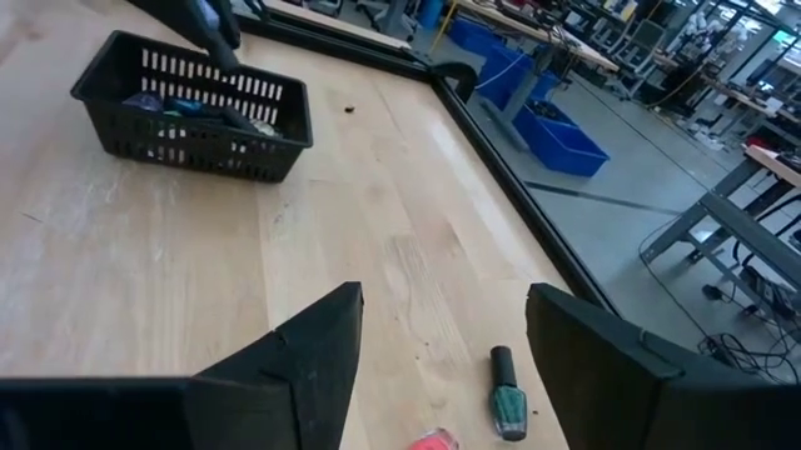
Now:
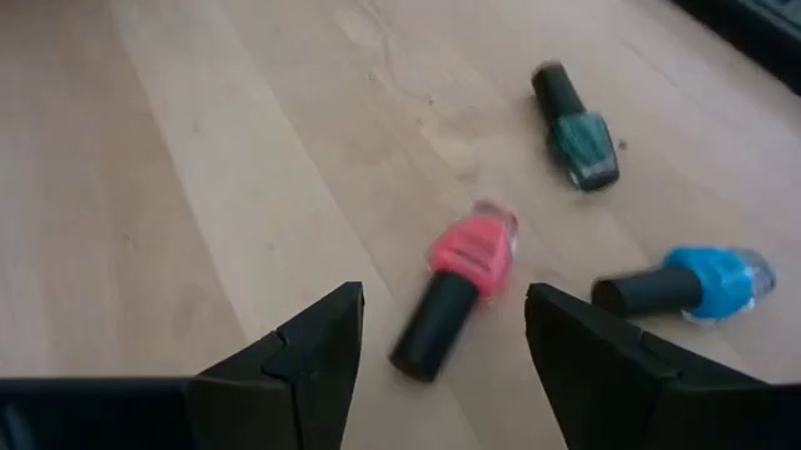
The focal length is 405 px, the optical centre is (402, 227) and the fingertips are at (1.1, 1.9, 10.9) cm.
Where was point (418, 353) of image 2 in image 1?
out of view
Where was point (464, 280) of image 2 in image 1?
out of view
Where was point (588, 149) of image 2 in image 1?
[512, 412]
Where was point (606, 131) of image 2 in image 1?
[525, 403]
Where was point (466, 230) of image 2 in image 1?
[428, 444]
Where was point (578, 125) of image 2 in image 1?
[510, 394]
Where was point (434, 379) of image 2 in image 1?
out of view
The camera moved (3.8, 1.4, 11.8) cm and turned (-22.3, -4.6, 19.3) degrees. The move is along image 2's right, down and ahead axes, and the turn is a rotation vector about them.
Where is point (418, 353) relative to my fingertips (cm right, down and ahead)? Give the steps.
In image 1: out of view, so can't triangulate
Estimated depth ≈ 11.4 cm
Right of the camera = (x − centre x) × depth ÷ focal length = (418 − 402) × 11.4 ÷ 405 = 0.5 cm
Down from the camera = (y − centre y) × depth ÷ focal length = (353 − 227) × 11.4 ÷ 405 = 3.5 cm
Offset = (right, down, depth) − fingertips = (0.5, 3.5, 11.4) − (1.1, 1.9, 10.9) = (-0.6, 1.6, 0.5) cm
Would closing now pinch that exact spot? maybe
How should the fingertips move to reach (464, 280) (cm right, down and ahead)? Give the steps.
In image 1: out of view, so can't triangulate
Estimated depth ≈ 12.7 cm
Right of the camera = (x − centre x) × depth ÷ focal length = (464 − 402) × 12.7 ÷ 405 = 1.9 cm
Down from the camera = (y − centre y) × depth ÷ focal length = (280 − 227) × 12.7 ÷ 405 = 1.7 cm
Offset = (right, down, depth) − fingertips = (1.9, 1.7, 12.7) − (1.1, 1.9, 10.9) = (0.8, -0.2, 1.8) cm
Would closing now pinch that exact spot? no
